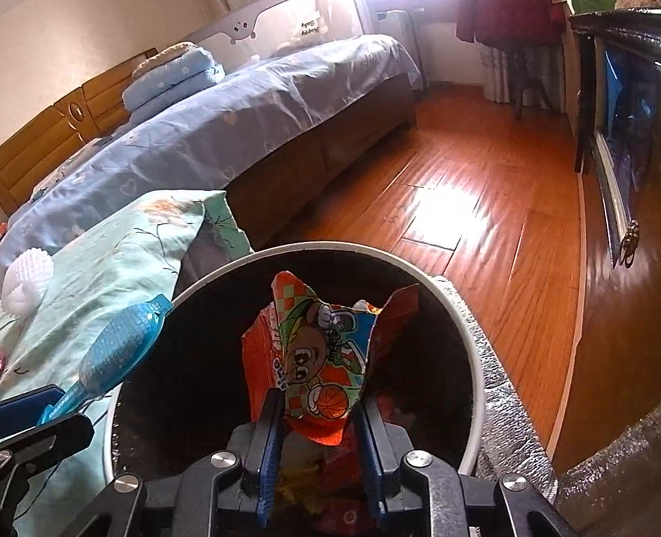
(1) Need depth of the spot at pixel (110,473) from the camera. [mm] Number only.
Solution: 113
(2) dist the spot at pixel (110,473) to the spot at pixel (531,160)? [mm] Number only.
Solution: 1500
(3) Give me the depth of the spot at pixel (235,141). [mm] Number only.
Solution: 758
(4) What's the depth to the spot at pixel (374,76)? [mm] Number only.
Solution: 1163
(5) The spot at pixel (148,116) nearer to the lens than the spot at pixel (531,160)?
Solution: Nope
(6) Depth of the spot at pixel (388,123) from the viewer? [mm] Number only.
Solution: 1361
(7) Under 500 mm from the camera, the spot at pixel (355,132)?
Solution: Nope
